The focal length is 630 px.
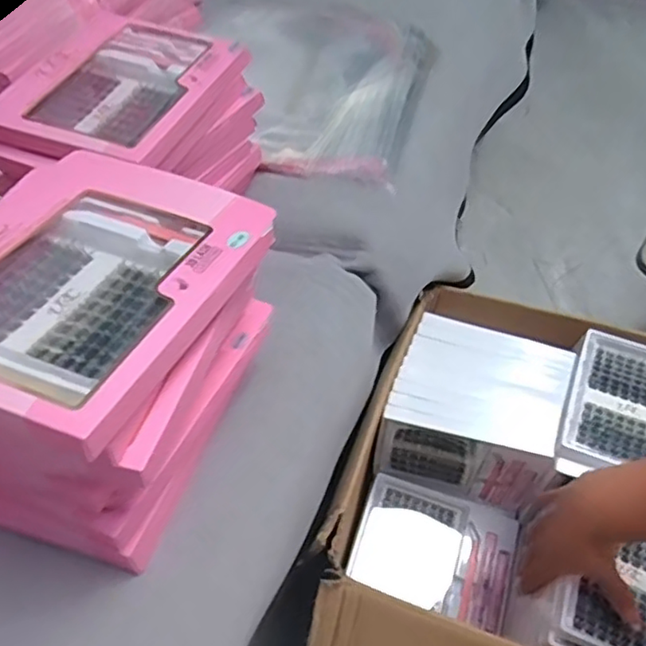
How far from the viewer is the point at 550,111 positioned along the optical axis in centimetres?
150.1

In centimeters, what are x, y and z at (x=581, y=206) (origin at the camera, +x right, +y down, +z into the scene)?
(54.1, -24.2, 132.0)

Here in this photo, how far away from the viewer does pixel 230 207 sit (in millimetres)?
420

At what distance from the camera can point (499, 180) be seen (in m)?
1.359

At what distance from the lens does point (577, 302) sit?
1.168m

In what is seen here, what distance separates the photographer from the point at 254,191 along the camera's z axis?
681 mm

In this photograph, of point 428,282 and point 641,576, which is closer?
point 641,576

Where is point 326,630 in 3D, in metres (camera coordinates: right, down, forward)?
(0.004, 0.274, 0.548)

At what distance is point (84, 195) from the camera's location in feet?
1.389

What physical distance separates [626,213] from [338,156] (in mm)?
857

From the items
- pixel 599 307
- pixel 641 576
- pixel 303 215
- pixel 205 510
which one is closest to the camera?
pixel 205 510

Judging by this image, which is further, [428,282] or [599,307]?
[599,307]

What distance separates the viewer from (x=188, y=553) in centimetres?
45.1

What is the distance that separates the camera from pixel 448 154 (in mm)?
772

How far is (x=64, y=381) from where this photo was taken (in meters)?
0.309

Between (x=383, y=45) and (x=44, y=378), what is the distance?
712 mm

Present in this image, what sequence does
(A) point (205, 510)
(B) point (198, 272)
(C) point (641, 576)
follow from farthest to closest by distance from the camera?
1. (C) point (641, 576)
2. (A) point (205, 510)
3. (B) point (198, 272)

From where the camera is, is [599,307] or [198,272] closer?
[198,272]

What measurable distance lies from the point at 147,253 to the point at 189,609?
0.256 m

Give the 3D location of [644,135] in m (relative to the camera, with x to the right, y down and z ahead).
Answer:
(0.743, -0.432, 1.467)

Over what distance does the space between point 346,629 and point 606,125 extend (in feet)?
4.492

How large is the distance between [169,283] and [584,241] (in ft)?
3.605

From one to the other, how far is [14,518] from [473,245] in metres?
0.988
